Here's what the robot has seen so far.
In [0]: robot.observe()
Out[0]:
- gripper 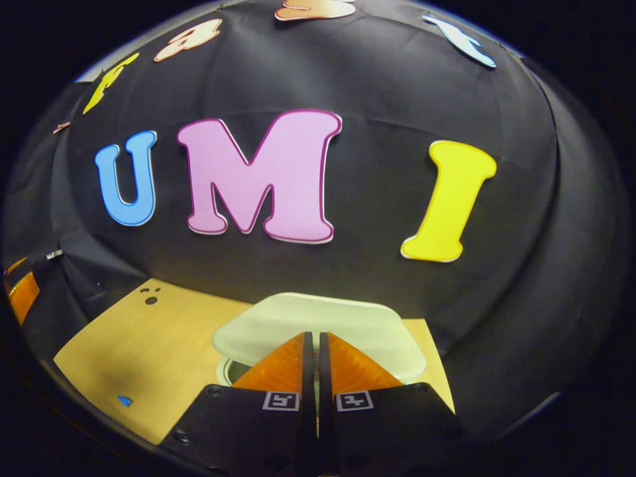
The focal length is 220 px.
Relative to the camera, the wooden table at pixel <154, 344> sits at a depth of 39.3 centimeters.
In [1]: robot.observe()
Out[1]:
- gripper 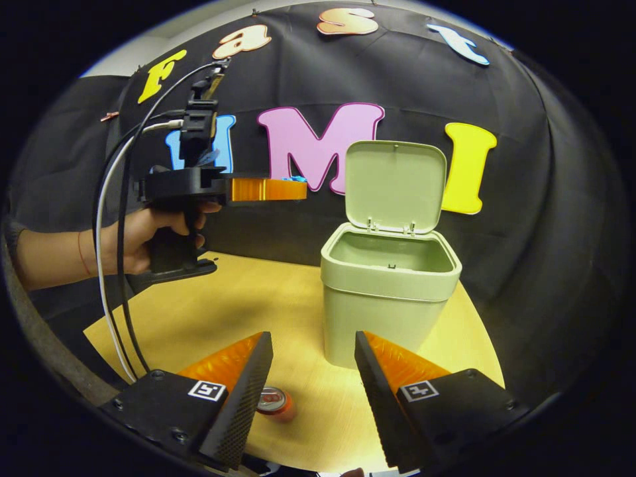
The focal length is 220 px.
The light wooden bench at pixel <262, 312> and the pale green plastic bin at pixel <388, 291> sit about 40.6 centimeters from each other.
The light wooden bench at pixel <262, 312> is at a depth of 53.9 centimeters.
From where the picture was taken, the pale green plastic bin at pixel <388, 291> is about 25.4 centimeters away.
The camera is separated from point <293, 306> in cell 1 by 57.3 centimeters.
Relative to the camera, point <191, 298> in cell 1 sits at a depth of 57.1 centimeters.
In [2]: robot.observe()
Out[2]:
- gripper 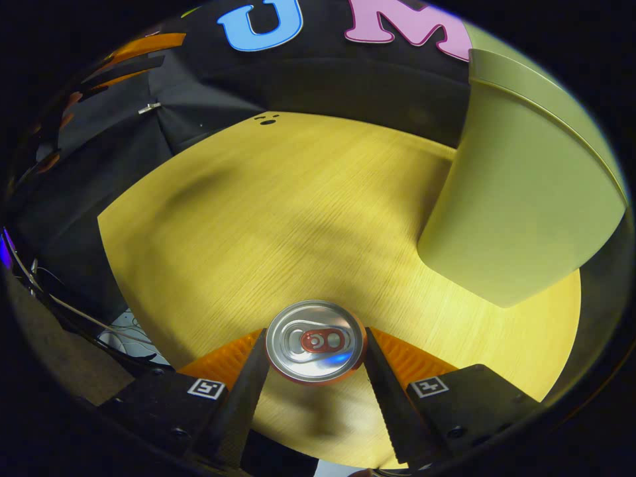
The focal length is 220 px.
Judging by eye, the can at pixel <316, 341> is 11.8 centimeters from the camera.
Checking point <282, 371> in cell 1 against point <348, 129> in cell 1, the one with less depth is point <282, 371> in cell 1.
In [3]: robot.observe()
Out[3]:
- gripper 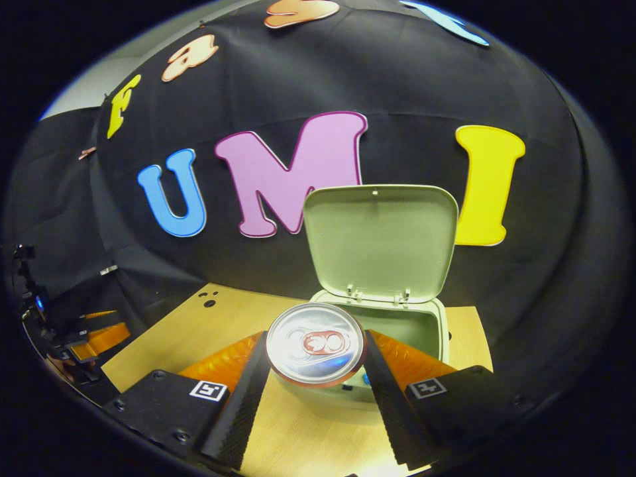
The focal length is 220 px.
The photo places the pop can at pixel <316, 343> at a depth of 11.5 centimeters.
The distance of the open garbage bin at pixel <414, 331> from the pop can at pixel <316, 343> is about 28.8 centimeters.
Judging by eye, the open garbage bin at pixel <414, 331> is 31.5 centimeters from the camera.
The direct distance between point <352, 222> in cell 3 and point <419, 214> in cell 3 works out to 8.2 centimeters.
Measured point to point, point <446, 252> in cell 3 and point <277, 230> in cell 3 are 38.6 centimeters apart.
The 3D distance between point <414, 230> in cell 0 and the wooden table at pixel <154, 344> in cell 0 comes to 75.1 centimeters.
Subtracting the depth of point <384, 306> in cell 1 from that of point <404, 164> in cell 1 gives 8.1 centimeters.
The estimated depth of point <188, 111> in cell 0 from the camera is 31.3 centimeters.
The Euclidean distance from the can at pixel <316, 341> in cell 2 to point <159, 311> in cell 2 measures 23.2 centimeters.
